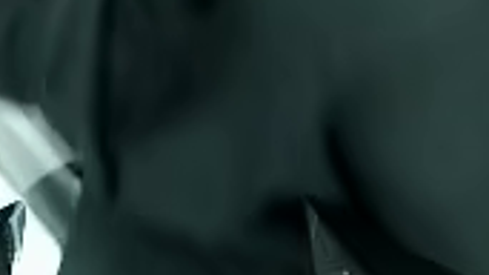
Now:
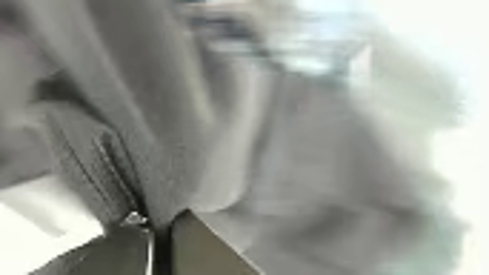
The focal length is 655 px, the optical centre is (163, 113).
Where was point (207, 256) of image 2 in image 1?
on the gripper
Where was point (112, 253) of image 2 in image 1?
on the gripper
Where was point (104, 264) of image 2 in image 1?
on the gripper
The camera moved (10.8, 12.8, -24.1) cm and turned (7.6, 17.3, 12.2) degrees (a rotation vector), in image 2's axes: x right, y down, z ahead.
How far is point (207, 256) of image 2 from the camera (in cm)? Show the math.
Match in image 1: it moves with the camera, so can't triangulate
Estimated depth ≈ 15.1 cm
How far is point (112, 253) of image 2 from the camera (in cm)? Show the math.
Match in image 1: it moves with the camera, so can't triangulate
Estimated depth ≈ 15.3 cm
